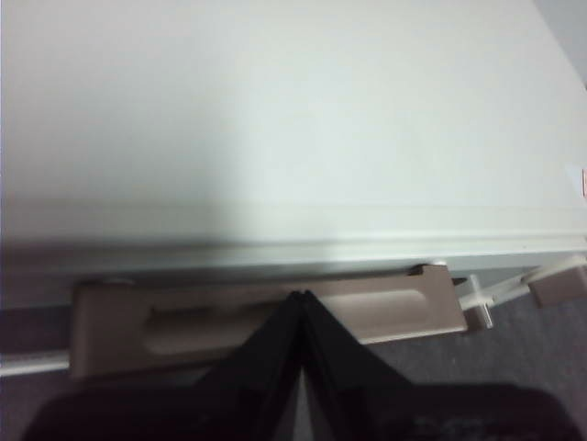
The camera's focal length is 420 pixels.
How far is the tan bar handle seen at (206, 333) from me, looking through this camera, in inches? 4.6 in.
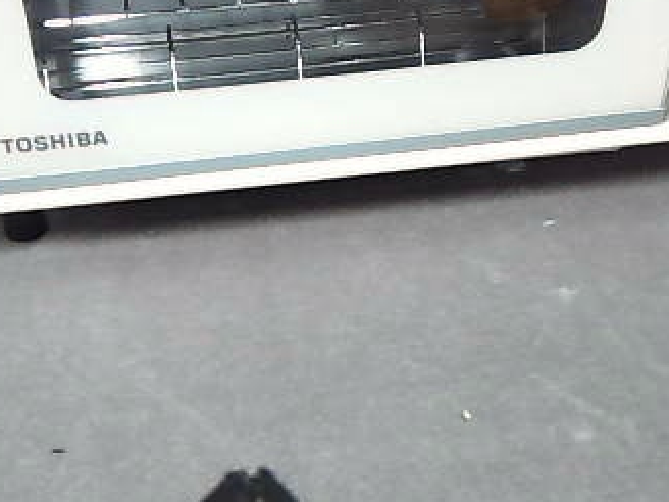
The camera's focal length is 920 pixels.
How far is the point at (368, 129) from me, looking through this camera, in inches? 15.4 in.
